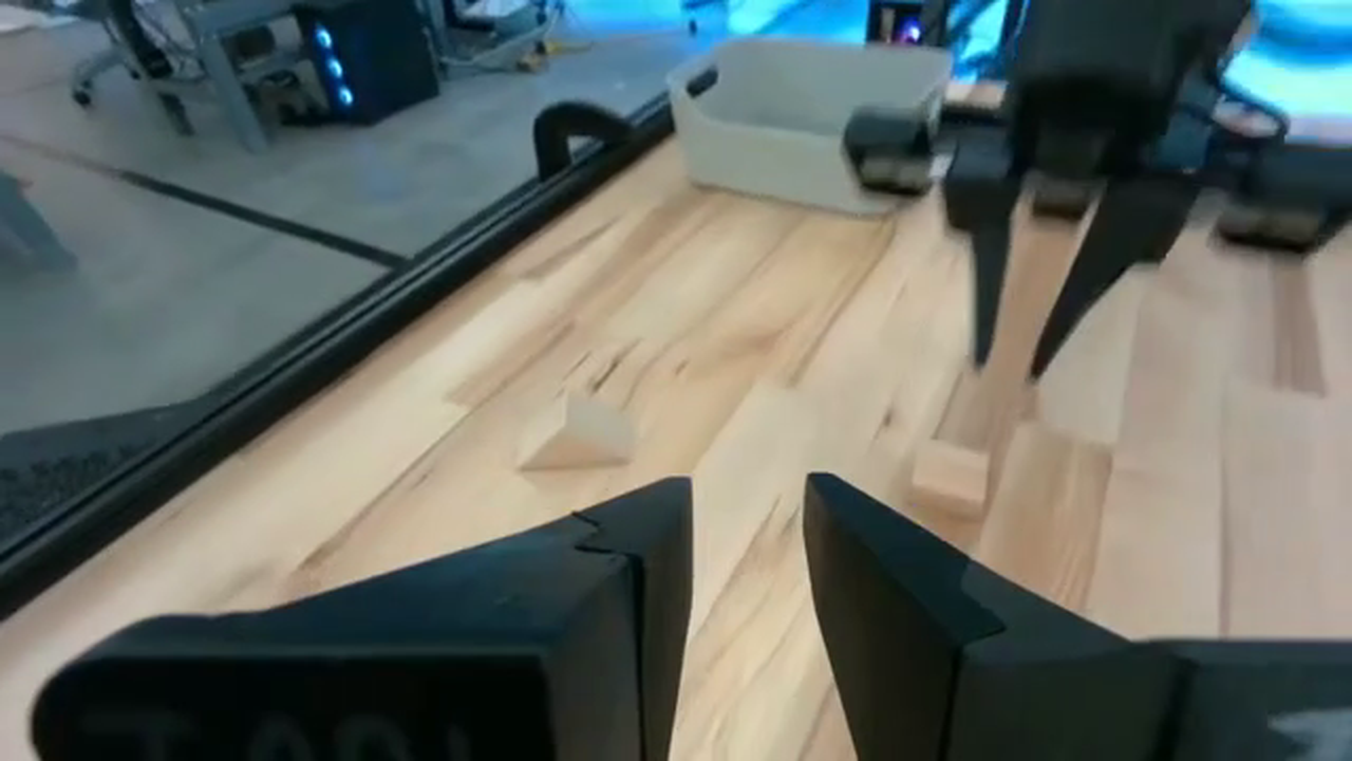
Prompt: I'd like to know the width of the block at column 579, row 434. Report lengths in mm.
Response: About 37 mm

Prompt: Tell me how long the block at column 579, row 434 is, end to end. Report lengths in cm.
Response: About 5.6 cm

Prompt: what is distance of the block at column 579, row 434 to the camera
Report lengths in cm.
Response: About 33.2 cm

